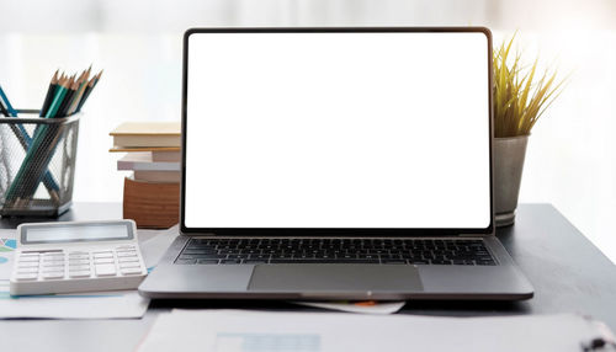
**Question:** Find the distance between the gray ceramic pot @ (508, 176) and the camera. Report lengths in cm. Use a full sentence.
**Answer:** The gray ceramic pot @ (508, 176) sits 123.4 cm from the camera.

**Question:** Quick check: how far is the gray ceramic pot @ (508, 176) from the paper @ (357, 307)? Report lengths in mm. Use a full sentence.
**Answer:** A straight line from the gray ceramic pot @ (508, 176) to the paper @ (357, 307) would be 313 mm long.

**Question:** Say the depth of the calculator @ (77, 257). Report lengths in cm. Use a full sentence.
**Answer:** From the lens, the calculator @ (77, 257) is about 107.8 cm away.

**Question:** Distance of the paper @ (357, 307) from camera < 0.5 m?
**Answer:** No

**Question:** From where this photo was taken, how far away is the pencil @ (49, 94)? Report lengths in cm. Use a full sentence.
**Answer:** In this image, the depth of the pencil @ (49, 94) is roughly 124.3 cm.

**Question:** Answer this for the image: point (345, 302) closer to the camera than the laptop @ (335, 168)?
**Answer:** Yes

